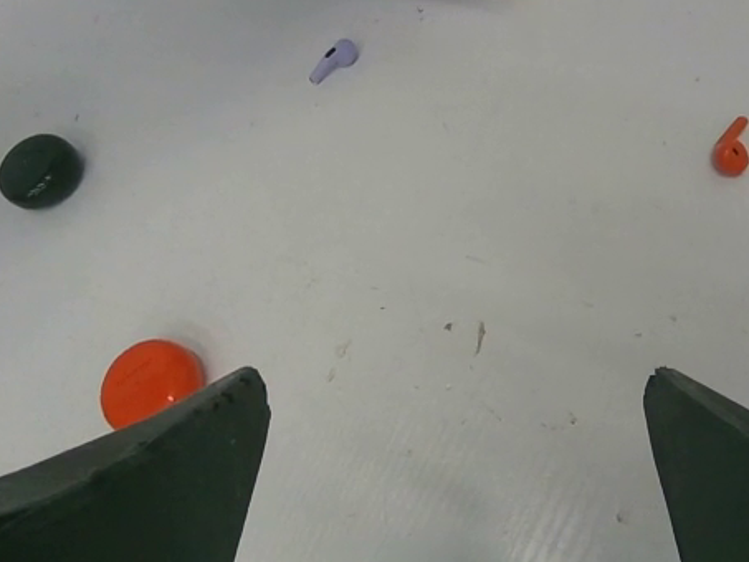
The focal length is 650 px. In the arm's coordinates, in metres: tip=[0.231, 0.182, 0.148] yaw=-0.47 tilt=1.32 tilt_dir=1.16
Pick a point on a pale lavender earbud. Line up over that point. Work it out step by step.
Pale lavender earbud: at (341, 55)
Spot straight below the gripper: (531, 479)
Offset right in the image ≈ -0.101 m
Offset up in the image ≈ 0.245 m
Image right, in the arm's axes = (cos(yaw), sin(yaw)) = (cos(-0.47), sin(-0.47)) = (0.892, -0.453)
Image up, in the arm's axes = (-sin(yaw), cos(yaw)) = (0.453, 0.892)
Move = offset right × image right + offset up × image up = -0.101 × (0.892, -0.453) + 0.245 × (0.453, 0.892) = (0.021, 0.264) m
New position = tip + move = (0.231, 0.182) + (0.021, 0.264) = (0.252, 0.446) m
Length of the move = √(0.021² + 0.264²) = 0.265 m
Lined up before moving (within 0.02 m)? 0.265 ≥ 0.02, so no
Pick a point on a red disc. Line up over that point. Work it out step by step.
Red disc: at (154, 376)
Spot straight below the gripper: (531, 479)
Offset right in the image ≈ -0.175 m
Offset up in the image ≈ 0.050 m
Image right, in the arm's axes = (cos(yaw), sin(yaw)) = (cos(-0.47), sin(-0.47)) = (0.892, -0.453)
Image up, in the arm's axes = (-sin(yaw), cos(yaw)) = (0.453, 0.892)
Move = offset right × image right + offset up × image up = -0.175 × (0.892, -0.453) + 0.050 × (0.453, 0.892) = (-0.133, 0.124) m
New position = tip + move = (0.231, 0.182) + (-0.133, 0.124) = (0.098, 0.306) m
Length of the move = √((-0.133)² + 0.124²) = 0.182 m
Lined up before moving (within 0.02 m)? 0.182 ≥ 0.02, so no
